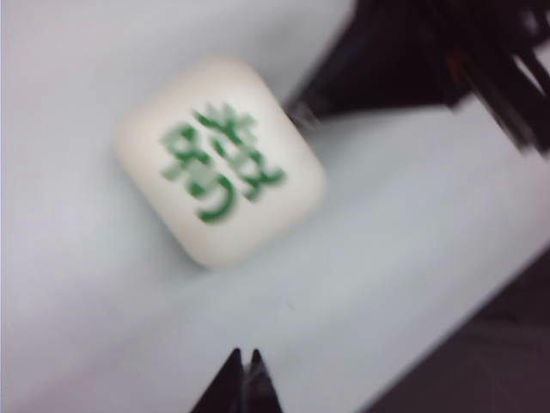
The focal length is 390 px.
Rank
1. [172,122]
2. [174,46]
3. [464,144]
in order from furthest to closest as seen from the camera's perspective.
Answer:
1. [464,144]
2. [174,46]
3. [172,122]

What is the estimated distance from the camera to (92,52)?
243 mm

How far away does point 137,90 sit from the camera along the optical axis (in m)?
0.25

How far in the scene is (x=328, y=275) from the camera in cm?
27.1

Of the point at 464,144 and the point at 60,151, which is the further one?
the point at 464,144

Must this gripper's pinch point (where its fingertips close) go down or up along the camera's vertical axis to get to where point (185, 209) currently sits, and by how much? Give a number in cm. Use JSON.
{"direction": "up", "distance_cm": 3.7}

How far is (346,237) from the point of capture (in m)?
0.28

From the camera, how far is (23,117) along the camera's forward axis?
0.746ft

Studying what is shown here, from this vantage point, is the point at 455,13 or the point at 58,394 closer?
the point at 455,13

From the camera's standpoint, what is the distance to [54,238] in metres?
0.23

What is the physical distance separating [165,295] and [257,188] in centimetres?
9.6

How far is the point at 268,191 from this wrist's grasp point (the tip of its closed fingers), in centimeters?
11.3

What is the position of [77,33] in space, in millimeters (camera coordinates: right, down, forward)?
(-126, -107, 242)

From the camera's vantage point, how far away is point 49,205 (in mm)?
226

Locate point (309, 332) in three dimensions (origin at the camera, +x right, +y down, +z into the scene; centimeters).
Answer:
(1.9, 8.4, 26.3)

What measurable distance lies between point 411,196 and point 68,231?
23.4 centimetres

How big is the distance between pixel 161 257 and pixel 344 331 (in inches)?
5.24

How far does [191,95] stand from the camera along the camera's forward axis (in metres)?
0.20

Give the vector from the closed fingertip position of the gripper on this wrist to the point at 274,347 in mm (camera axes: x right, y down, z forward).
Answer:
(4, 53, 161)

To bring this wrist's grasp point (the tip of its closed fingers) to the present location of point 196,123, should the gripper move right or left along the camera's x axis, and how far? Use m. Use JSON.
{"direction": "left", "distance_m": 0.033}

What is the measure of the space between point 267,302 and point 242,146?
11.2 cm

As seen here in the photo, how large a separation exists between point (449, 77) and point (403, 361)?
20.1 cm

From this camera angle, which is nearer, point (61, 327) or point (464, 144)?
point (61, 327)

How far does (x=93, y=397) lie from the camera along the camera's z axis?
0.22 metres

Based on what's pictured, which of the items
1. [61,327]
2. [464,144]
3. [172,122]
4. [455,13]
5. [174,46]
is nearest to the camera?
[455,13]

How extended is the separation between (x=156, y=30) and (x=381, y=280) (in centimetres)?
23.0

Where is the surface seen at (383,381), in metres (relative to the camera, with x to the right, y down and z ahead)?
(0.071, 0.122, 0.276)
